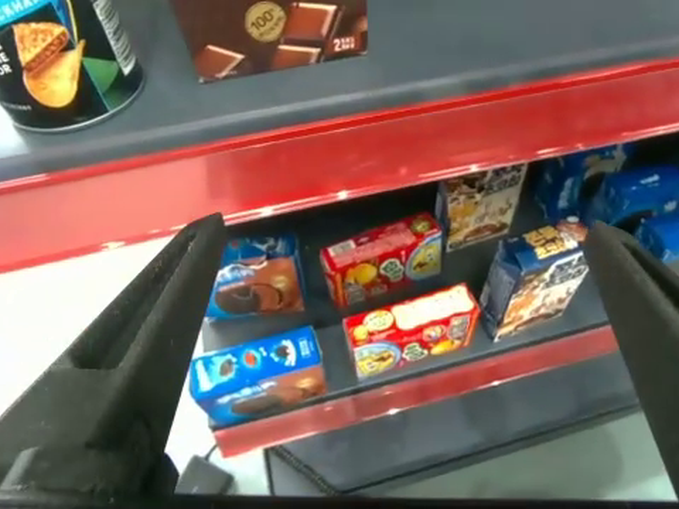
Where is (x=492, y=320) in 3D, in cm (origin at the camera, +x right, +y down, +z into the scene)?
(19.1, 8.1, 56.0)

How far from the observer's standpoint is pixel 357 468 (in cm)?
88.9

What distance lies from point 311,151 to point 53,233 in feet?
0.443

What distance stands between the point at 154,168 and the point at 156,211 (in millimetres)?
22

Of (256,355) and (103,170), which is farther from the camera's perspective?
(256,355)

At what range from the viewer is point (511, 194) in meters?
0.615

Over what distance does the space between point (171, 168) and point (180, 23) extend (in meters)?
0.066

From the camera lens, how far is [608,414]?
3.077ft

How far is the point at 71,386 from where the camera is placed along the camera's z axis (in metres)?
0.076

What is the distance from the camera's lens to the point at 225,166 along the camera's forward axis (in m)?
0.227

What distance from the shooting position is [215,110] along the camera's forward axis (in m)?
0.231

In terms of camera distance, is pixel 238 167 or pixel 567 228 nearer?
pixel 238 167

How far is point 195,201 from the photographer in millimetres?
234

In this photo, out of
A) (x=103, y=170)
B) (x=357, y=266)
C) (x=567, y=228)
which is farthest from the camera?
(x=357, y=266)

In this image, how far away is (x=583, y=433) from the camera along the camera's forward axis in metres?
0.969

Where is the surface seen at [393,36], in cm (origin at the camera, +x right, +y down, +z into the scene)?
(3.1, -12.3, 25.8)

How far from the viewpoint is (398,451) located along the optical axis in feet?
2.953

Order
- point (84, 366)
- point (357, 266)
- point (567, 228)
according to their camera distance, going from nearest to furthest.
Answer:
point (84, 366) < point (567, 228) < point (357, 266)

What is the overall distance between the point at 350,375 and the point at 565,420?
24.04 inches

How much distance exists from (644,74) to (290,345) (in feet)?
1.319

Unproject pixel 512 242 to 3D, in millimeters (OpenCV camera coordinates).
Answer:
(187, -13, 487)

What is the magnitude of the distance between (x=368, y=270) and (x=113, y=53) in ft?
1.335

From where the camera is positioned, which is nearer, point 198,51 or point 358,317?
point 198,51
